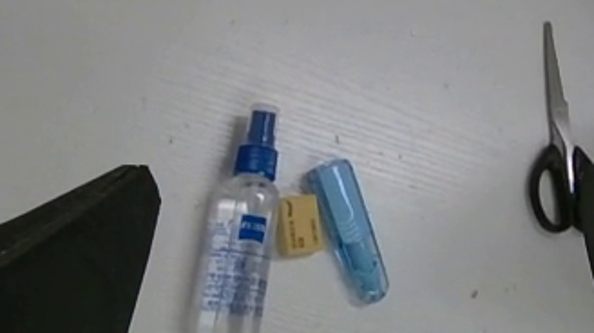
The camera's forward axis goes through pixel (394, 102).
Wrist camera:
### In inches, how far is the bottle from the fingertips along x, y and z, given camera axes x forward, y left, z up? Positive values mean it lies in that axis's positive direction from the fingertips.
[8.6, 2.9, -1.5]

